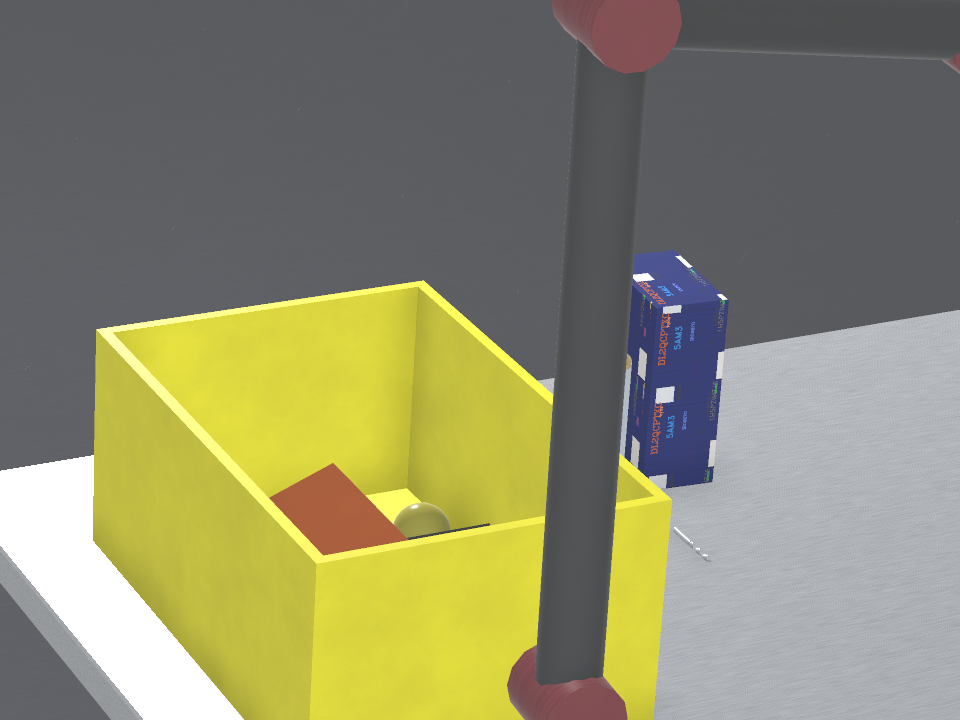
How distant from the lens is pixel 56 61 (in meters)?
5.97

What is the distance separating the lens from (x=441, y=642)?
8.596ft

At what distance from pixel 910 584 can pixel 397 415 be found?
402 mm

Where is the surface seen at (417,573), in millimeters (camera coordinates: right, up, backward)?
(-40, -138, -2588)

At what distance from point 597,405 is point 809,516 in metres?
0.70

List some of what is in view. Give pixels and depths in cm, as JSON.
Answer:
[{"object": "box", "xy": [674, 370], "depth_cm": 301.1}]

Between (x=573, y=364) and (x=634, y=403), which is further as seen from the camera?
(x=634, y=403)

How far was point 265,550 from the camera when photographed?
2623mm

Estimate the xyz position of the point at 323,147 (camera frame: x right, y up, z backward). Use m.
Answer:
(-0.224, 0.304, -5.721)

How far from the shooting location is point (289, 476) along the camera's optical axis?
2.97 m

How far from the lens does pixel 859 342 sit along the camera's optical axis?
3.32 meters

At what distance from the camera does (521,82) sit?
19.690 ft

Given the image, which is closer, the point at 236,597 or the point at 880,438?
the point at 236,597

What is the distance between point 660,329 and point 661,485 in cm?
13.3

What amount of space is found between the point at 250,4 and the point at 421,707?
370.7cm

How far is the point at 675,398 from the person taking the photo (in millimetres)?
3022

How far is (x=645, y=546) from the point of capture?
8.745 feet

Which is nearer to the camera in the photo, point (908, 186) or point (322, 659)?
point (322, 659)
